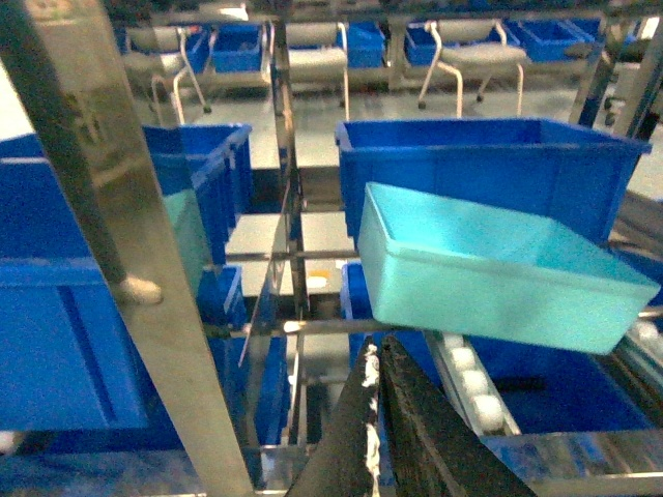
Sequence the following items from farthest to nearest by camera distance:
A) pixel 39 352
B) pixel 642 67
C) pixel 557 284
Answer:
1. pixel 642 67
2. pixel 557 284
3. pixel 39 352

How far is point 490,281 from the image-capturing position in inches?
17.71

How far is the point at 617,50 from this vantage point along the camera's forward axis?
2.746 ft

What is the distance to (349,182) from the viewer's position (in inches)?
26.22

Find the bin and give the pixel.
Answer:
(487, 268)

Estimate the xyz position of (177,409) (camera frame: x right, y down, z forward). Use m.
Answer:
(-0.094, 0.089, 0.245)

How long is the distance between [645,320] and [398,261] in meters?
0.38

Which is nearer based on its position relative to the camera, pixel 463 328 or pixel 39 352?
pixel 39 352

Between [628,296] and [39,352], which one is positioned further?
[628,296]

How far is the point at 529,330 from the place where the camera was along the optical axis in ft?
1.59

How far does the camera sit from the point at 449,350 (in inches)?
18.94

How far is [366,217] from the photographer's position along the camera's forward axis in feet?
1.95

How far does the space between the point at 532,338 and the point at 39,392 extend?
19.33 inches

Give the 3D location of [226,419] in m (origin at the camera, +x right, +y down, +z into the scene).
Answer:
(-0.069, 0.099, 0.257)

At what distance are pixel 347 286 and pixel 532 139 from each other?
1.834 ft

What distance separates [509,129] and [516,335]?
64.3 cm

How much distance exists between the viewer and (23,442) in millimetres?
381

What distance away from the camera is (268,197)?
3.230 ft
